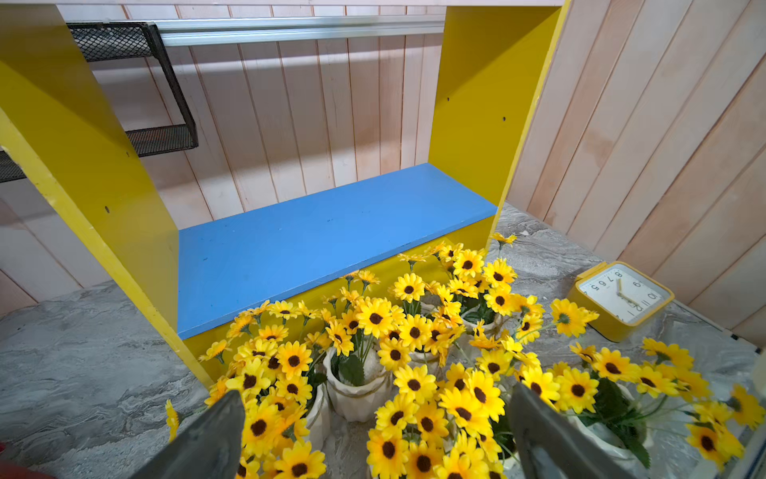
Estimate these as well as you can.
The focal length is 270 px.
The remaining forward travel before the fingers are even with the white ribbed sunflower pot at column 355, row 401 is 13.9 cm.
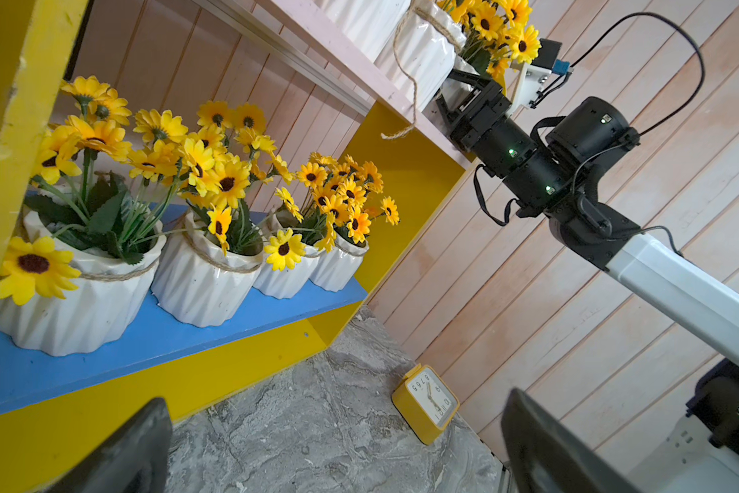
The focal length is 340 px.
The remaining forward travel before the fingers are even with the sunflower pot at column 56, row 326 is 10.0 cm.
